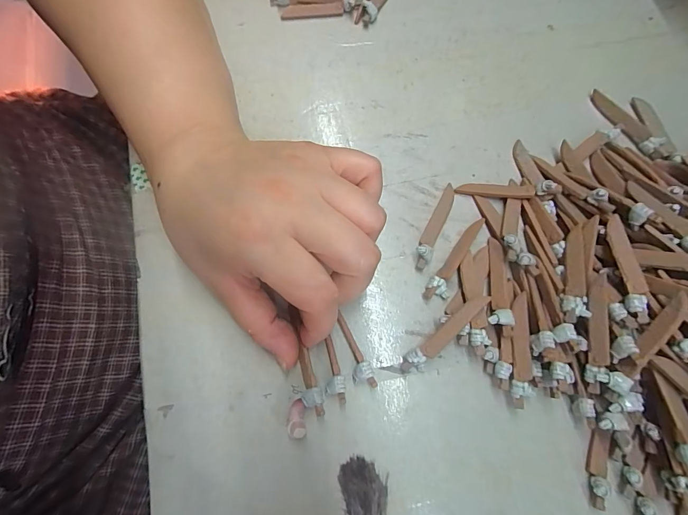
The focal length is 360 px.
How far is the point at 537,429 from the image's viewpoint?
190 millimetres

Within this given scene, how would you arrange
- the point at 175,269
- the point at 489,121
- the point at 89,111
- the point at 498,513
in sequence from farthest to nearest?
the point at 89,111 → the point at 489,121 → the point at 175,269 → the point at 498,513

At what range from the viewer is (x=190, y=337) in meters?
0.202

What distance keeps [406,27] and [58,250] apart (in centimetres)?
30.2

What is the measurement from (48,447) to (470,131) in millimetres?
372

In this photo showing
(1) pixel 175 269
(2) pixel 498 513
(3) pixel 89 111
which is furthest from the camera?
(3) pixel 89 111

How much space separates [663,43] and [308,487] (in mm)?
376

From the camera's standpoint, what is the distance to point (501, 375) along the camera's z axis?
18.5 centimetres

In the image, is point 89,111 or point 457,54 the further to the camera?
point 89,111

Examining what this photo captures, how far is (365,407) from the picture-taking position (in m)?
0.191

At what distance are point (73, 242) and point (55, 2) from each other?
0.159 metres

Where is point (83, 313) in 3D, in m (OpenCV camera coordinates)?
(-0.194, 0.041, 0.266)

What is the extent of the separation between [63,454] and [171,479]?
0.503 ft

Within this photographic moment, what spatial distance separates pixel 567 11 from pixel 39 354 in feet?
1.471

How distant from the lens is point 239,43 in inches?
10.06

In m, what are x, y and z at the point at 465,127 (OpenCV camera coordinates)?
(0.081, -0.086, 0.238)

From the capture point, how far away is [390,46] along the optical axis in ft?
0.849

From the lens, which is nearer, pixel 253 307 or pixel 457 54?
pixel 253 307

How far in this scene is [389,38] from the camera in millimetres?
261

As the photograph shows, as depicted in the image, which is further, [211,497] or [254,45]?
[254,45]

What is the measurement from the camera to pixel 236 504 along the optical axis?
0.179 metres

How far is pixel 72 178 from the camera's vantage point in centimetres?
29.6

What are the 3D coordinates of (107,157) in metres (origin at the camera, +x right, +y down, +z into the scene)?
(-0.237, -0.100, 0.357)
